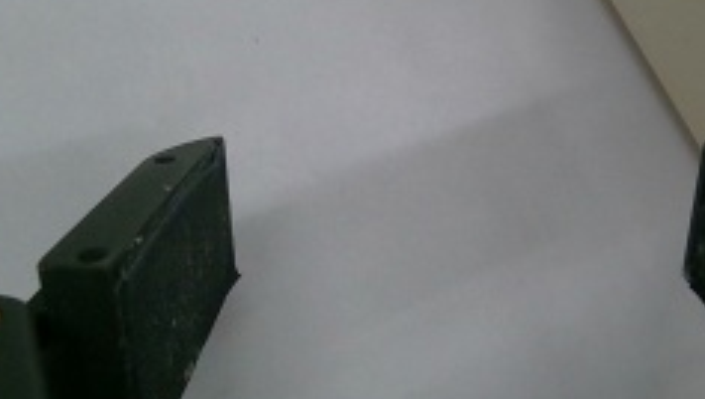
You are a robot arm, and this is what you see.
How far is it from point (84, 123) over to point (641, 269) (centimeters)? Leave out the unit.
11.6

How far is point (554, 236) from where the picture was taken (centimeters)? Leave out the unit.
13.2

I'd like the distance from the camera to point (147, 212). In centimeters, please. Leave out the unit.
7.5

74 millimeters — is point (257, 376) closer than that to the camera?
No.

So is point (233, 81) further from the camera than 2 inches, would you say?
Yes.

